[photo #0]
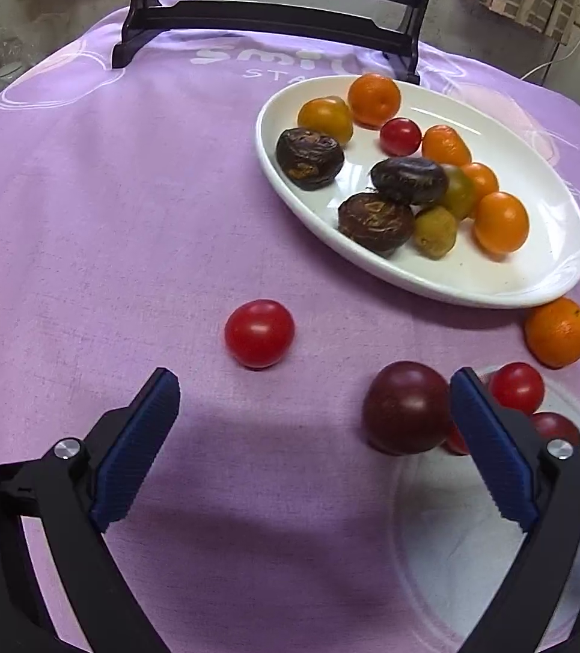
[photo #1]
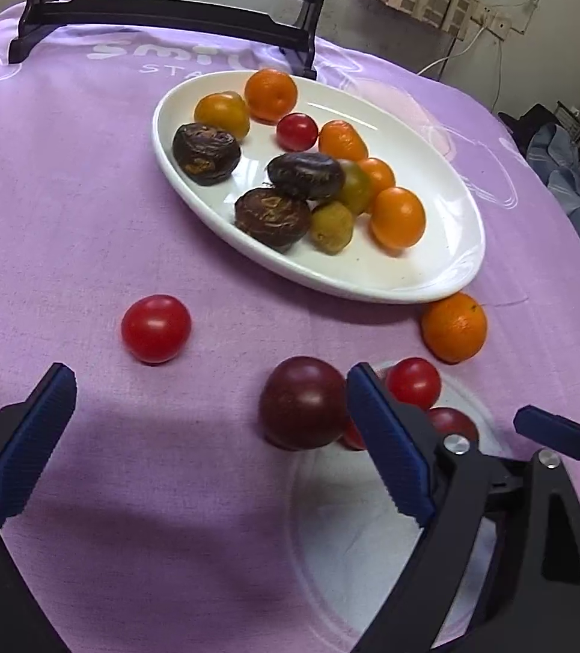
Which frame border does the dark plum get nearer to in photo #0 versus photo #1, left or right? Right.
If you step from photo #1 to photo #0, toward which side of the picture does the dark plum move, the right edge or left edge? Right edge.
